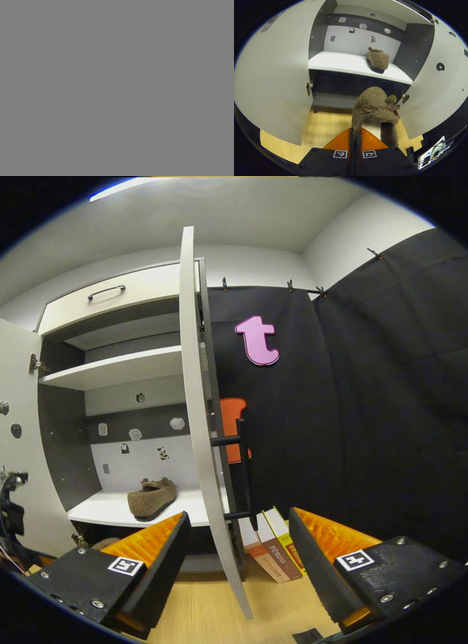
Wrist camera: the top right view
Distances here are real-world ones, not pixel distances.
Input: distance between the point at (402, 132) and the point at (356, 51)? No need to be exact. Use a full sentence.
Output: The distance from the point at (402, 132) to the point at (356, 51) is 67 cm.
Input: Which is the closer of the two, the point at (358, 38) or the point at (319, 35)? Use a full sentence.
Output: Of the point at (319, 35) and the point at (358, 38), the one nearer the lens is the point at (319, 35).
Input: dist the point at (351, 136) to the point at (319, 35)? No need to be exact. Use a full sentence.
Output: The direct distance between the point at (351, 136) and the point at (319, 35) works out to 46 cm.
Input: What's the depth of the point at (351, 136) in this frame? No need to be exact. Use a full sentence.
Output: The camera depth at the point at (351, 136) is 10 cm.
